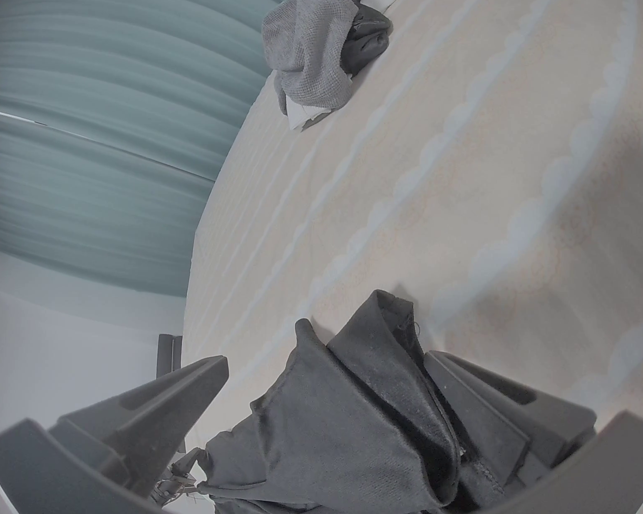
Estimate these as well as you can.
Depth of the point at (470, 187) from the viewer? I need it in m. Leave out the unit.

0.10

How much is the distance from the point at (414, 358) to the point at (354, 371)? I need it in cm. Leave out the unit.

4

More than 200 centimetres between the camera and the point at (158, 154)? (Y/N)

N

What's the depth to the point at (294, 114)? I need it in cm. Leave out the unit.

27

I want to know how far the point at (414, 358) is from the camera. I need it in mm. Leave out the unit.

107

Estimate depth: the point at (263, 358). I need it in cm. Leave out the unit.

25

